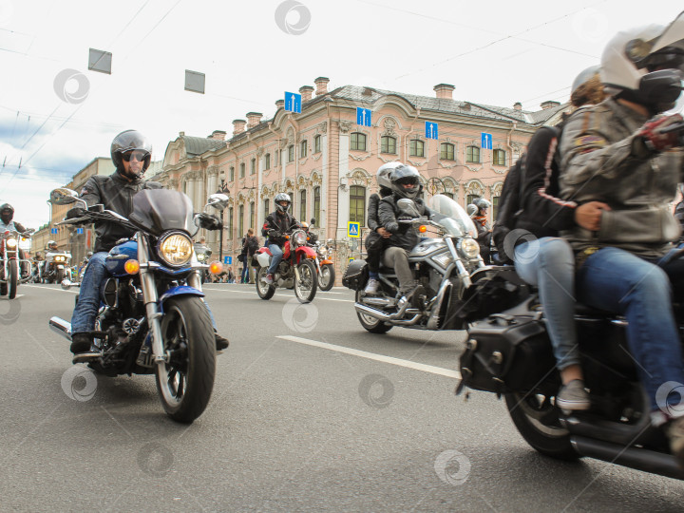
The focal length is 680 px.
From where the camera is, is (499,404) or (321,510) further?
(499,404)

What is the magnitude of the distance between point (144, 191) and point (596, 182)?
2564mm

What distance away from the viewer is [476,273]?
3.24m

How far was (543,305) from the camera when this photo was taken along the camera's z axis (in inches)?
98.3

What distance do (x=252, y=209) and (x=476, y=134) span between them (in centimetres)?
1814

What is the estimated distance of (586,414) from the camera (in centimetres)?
236

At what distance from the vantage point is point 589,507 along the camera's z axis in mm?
2350

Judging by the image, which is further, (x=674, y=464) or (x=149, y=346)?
(x=149, y=346)

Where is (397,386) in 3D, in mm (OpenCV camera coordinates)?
(367, 854, 4494)

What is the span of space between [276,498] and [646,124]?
5.90 feet

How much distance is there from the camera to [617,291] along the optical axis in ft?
7.33

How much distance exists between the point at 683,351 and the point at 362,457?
4.73ft

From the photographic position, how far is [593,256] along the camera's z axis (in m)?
2.38

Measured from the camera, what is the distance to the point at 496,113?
4544 cm

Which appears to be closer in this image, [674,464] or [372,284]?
[674,464]

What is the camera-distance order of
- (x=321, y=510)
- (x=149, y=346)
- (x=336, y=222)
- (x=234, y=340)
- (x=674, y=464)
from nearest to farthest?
1. (x=674, y=464)
2. (x=321, y=510)
3. (x=149, y=346)
4. (x=234, y=340)
5. (x=336, y=222)

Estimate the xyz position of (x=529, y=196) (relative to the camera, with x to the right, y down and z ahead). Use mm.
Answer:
(757, -244, 2743)

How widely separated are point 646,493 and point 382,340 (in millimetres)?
4503

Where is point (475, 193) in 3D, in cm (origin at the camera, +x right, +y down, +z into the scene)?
(875, -414, 4460)

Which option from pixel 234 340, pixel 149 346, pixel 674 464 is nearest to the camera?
pixel 674 464

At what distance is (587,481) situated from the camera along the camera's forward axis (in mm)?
2637

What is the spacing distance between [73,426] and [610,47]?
121 inches

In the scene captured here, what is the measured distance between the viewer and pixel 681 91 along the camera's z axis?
223cm
